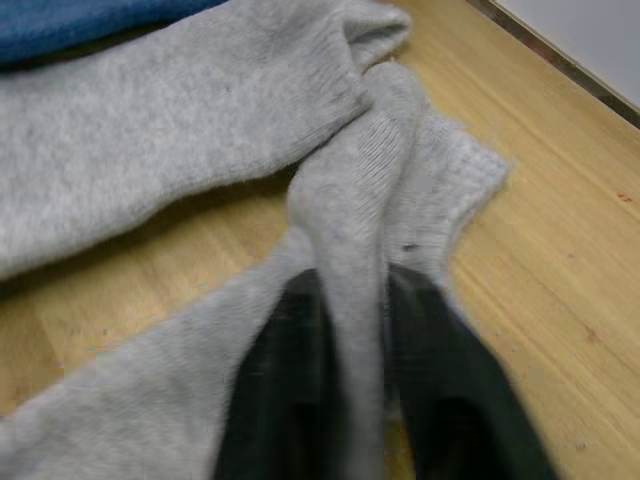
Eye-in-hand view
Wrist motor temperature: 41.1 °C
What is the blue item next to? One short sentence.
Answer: The blue item is next to a grey sock-like piece of fabric.
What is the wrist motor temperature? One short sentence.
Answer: The wrist motor temperature is 41.1 °C.
What's the camera's distance to the point at (396,414)?
Answer: 0.083 meters.
Would you say the point at (86,338) or the point at (28,463) is farther from the camera?
Answer: The point at (86,338).
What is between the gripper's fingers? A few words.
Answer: Grey knitted fabric, like a sock
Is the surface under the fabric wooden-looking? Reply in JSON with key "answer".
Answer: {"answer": "yes"}
